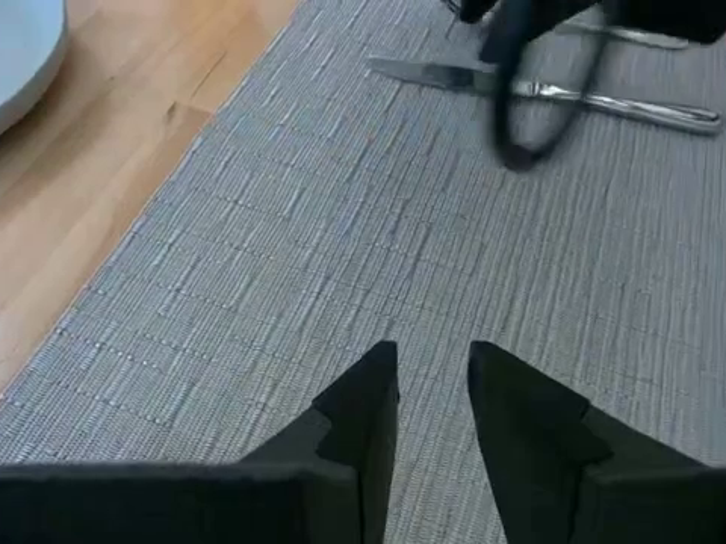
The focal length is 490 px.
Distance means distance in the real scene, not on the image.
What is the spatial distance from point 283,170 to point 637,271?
0.19 meters

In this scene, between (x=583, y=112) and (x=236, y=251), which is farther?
(x=583, y=112)

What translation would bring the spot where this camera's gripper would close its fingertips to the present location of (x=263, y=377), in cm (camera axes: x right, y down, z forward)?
(-5.8, 2.4, 10.1)

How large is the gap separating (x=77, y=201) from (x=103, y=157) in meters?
0.03

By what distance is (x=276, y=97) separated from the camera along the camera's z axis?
289 millimetres

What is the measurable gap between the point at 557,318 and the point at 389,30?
8.44 inches

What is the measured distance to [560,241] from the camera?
239mm

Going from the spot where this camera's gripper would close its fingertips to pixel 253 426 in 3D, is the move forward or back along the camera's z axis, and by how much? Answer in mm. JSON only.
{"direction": "forward", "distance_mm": 91}

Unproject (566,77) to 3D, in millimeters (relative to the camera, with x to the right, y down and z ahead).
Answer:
(126, -120, 295)

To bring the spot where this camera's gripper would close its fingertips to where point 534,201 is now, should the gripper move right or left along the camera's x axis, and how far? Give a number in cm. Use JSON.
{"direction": "right", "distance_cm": 7.3}

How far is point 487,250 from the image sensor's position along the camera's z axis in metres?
0.24

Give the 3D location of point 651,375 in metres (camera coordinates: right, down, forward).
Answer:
(0.126, 0.045, 0.205)

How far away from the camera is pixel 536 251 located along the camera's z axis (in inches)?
9.29

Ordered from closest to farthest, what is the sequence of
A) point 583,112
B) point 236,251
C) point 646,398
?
point 646,398 → point 236,251 → point 583,112

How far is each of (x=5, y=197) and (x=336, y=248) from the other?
0.17m

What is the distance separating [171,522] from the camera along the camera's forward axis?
3.6 centimetres

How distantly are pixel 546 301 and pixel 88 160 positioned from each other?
9.75 inches

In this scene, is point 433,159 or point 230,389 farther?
point 433,159

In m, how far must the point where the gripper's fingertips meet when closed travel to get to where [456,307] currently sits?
0.12

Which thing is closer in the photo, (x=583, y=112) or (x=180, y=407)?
(x=180, y=407)

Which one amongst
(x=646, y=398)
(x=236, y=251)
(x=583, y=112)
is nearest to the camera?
(x=646, y=398)

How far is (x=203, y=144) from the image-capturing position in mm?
272

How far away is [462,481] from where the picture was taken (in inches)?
7.38

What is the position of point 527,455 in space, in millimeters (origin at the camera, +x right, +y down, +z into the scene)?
(25, 28, 73)

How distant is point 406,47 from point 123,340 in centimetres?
23.5

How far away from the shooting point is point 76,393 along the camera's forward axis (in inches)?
8.18

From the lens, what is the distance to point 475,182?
257 millimetres
